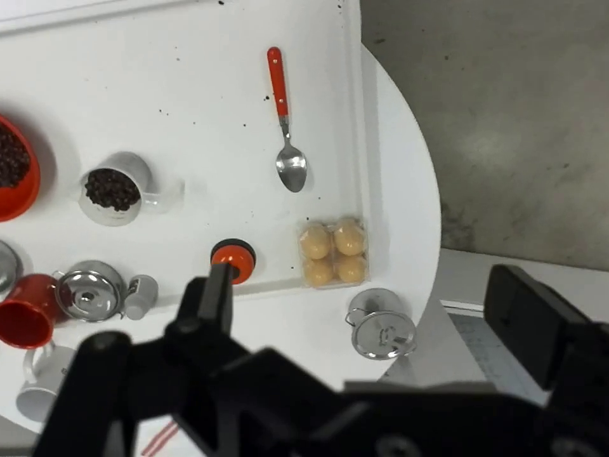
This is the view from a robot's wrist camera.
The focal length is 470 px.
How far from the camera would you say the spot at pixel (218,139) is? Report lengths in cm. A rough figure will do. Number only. 64
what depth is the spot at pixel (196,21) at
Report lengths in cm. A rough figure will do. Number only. 57
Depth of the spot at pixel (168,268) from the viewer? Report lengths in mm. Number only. 725
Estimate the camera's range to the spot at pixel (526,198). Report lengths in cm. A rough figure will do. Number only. 182
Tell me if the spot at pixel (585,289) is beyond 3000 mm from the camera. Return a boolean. false
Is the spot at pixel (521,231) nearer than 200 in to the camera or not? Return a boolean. true
